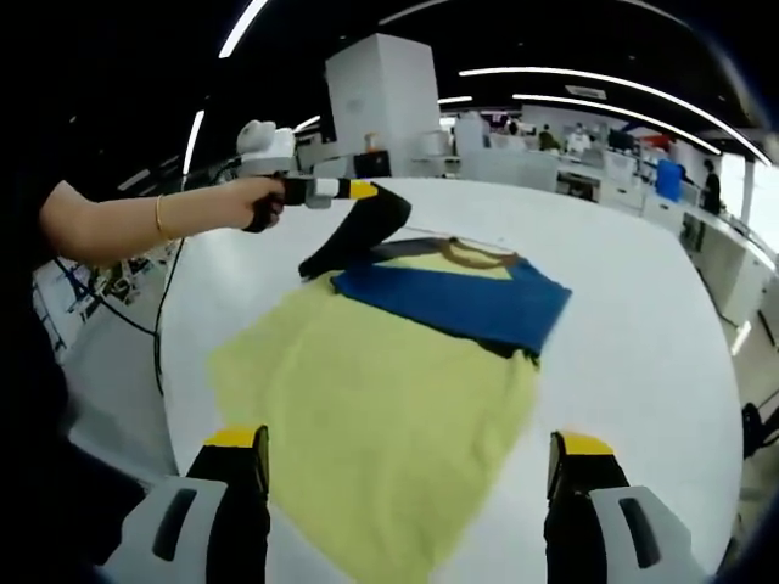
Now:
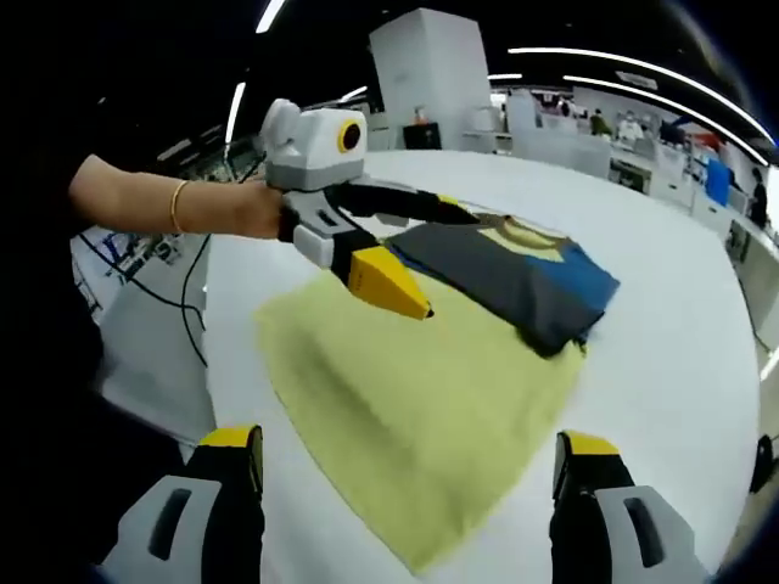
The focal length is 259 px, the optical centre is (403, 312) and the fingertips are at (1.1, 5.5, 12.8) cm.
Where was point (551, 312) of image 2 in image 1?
[504, 327]
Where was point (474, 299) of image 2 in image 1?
[423, 324]
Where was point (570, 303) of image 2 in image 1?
[521, 317]
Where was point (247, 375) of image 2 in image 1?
[205, 416]
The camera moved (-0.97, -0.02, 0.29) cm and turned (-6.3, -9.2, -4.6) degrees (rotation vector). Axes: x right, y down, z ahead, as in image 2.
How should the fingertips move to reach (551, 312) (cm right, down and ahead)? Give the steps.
Match in image 1: (504, 327)
Lens distortion: too large to triangulate
Depth by eye ≈ 23.3 cm
Right of the camera ≈ 15.1 cm
Down from the camera ≈ -0.1 cm
Offset = (right, down, depth) − fingertips = (15.1, -0.1, 23.3) − (1.1, 5.5, 12.8) = (14.0, -5.6, 10.5) cm
Is that point where the fingertips would close? no
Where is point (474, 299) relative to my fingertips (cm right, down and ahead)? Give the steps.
Match in image 1: (423, 324)
Lens distortion: small
Without the rotation = (423, 324) rotated by (6.3, 9.2, 4.6) degrees = (466, 299)
Disparity in x = 466 − 474 = -8 px, too small to triangulate
Depth by eye ≈ 28.6 cm
Right of the camera ≈ 8.0 cm
Down from the camera ≈ -1.4 cm
Offset = (right, down, depth) − fingertips = (8.0, -1.4, 28.6) − (1.1, 5.5, 12.8) = (6.9, -6.9, 15.8) cm
Is that point where the fingertips would close? no
